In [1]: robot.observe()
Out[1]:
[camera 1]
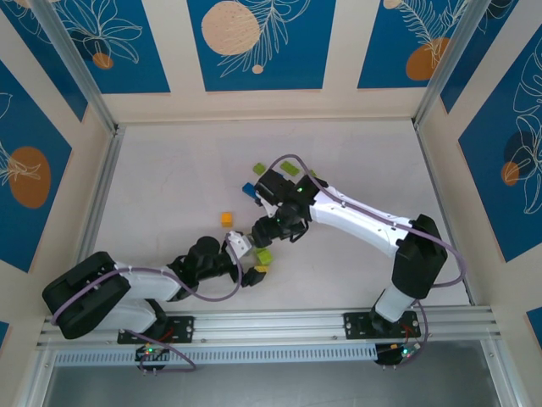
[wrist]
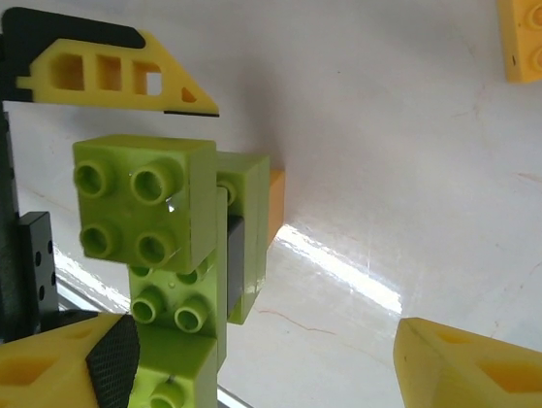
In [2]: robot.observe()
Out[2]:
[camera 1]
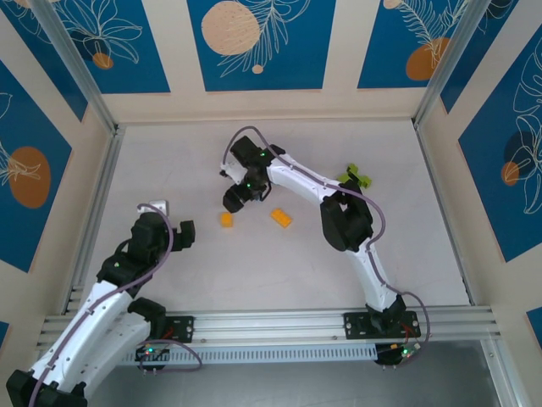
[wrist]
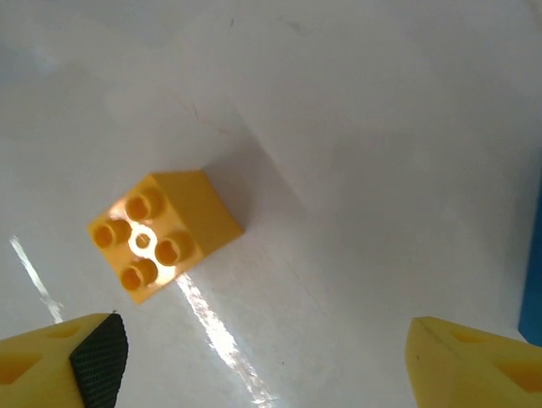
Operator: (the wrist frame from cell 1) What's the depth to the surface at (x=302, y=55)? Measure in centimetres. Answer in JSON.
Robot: {"value_cm": 19.1}
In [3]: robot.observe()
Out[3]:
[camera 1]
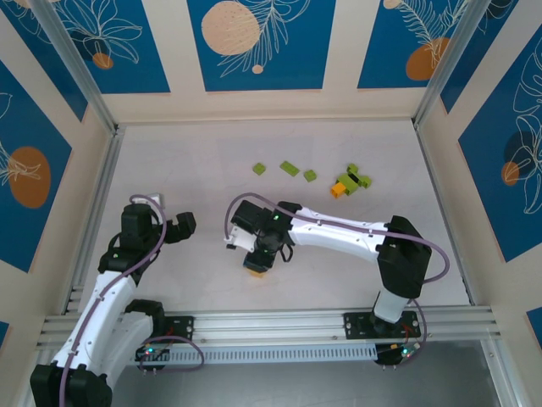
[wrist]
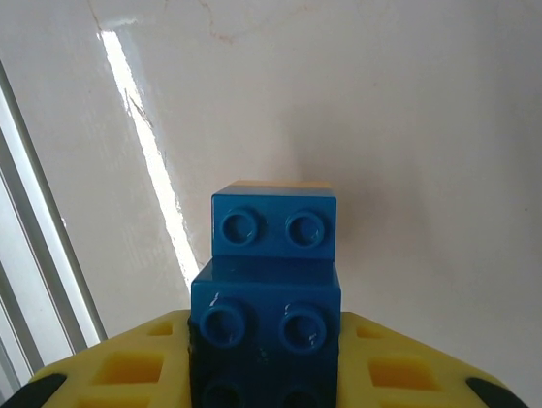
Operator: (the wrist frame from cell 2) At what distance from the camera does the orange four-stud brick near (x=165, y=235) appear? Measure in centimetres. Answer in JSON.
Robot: {"value_cm": 11.5}
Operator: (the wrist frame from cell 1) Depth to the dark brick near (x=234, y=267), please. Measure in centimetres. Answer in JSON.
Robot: {"value_cm": 13.2}
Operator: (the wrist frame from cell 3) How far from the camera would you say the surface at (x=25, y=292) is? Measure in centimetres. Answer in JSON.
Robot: {"value_cm": 20.3}
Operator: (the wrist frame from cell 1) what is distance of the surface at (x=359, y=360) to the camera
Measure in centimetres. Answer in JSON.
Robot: {"value_cm": 23.6}
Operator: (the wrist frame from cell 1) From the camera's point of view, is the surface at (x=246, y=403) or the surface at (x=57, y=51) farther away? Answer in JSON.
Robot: {"value": "surface at (x=246, y=403)"}
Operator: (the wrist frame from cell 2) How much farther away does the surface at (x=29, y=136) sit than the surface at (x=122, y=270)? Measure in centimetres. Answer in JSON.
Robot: {"value_cm": 5.3}
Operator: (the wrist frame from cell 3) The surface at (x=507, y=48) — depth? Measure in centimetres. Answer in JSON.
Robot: {"value_cm": 16.2}
